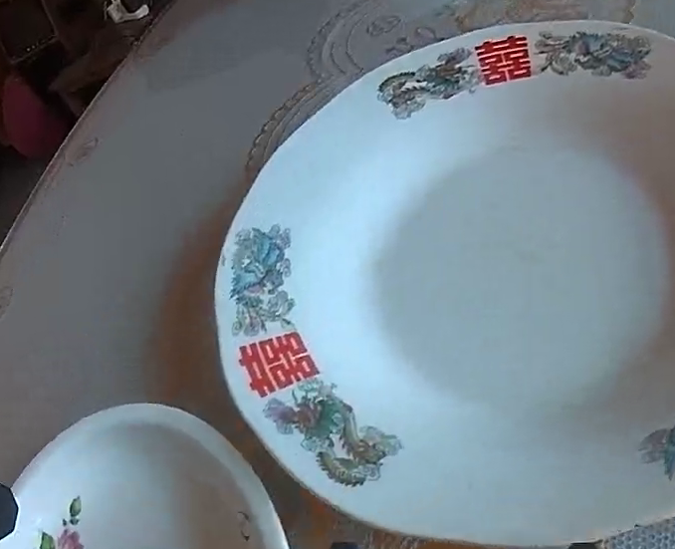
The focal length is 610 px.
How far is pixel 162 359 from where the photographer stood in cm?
25.1

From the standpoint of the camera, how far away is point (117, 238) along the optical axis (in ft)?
1.048

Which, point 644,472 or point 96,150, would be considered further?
point 96,150

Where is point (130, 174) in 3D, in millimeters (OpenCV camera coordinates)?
(-126, -63, 354)

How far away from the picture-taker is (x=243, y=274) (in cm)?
20.5

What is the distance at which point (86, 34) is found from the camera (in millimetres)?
2094

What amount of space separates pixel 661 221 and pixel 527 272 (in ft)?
0.163

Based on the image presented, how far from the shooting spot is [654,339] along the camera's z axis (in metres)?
0.165

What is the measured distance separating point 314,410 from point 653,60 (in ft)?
0.564

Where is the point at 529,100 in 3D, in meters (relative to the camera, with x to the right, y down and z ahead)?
(0.070, -0.069, 0.222)

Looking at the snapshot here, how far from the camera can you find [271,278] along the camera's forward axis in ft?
0.671

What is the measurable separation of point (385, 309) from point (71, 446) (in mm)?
128

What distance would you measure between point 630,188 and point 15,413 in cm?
29.9

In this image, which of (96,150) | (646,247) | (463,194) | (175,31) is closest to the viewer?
(646,247)

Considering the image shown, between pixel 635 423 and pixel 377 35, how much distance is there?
269 mm

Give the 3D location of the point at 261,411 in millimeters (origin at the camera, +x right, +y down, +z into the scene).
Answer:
(-22, 38, 168)

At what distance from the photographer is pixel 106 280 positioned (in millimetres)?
303

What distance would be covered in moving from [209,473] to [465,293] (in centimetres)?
10.1

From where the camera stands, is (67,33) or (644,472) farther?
(67,33)

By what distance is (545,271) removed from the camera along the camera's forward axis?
0.194m

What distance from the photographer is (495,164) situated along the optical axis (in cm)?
22.4

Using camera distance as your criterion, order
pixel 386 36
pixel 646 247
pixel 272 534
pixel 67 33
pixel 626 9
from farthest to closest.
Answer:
pixel 67 33, pixel 386 36, pixel 626 9, pixel 646 247, pixel 272 534

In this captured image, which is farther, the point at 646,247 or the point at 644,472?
the point at 646,247
